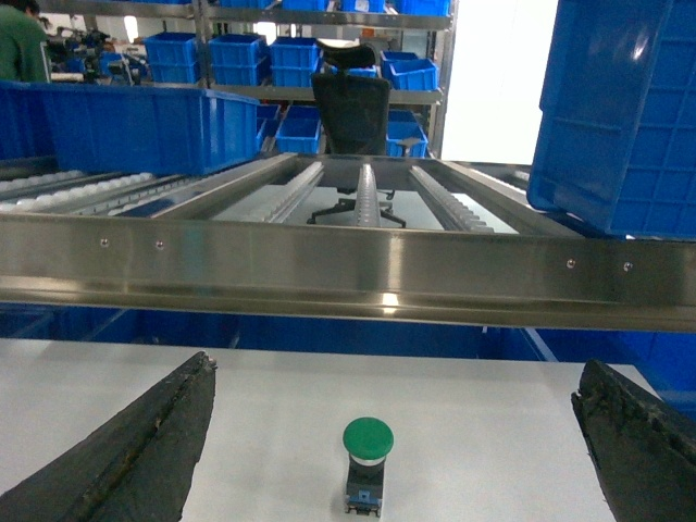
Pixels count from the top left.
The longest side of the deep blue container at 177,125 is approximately 46.8 cm.
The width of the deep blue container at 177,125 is 17.2 cm.
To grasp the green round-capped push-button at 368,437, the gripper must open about 3.8 cm.
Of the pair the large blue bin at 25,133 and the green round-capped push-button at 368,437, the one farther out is the large blue bin.
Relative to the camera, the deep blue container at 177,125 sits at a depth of 89.7 cm.
